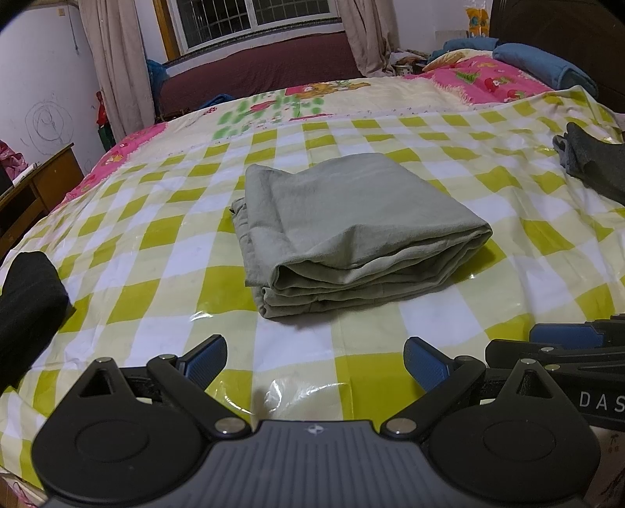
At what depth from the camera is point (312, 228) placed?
263 millimetres

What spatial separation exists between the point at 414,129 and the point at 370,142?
140 mm

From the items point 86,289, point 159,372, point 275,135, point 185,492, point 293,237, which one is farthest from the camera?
point 275,135

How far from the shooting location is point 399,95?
72.2cm

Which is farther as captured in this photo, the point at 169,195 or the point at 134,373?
the point at 169,195

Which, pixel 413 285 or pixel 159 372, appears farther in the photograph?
pixel 413 285

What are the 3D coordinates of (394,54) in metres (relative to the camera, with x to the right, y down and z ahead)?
(0.577, -1.589, 1.648)

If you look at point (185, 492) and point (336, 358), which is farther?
point (336, 358)

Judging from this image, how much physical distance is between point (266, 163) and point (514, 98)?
2.287 ft

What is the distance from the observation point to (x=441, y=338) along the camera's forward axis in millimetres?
190

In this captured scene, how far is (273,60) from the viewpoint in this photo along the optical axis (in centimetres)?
174.0

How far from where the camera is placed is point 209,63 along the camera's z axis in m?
1.787

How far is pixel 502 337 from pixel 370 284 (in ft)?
0.352

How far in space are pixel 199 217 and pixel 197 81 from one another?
2.164 m

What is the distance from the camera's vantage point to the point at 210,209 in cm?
35.8

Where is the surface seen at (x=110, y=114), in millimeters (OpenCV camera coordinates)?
(-1705, -1307, 1709)

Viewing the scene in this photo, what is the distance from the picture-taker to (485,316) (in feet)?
0.628

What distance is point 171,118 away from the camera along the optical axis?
1.803 m

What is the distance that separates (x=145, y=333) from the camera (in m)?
0.220

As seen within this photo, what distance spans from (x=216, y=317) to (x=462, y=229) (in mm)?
209

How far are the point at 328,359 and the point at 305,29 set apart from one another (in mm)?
2461

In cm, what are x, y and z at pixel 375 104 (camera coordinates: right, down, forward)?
(15.8, -44.5, 67.5)

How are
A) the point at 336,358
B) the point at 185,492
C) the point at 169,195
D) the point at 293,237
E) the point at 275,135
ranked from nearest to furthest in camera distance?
the point at 185,492 → the point at 336,358 → the point at 293,237 → the point at 169,195 → the point at 275,135
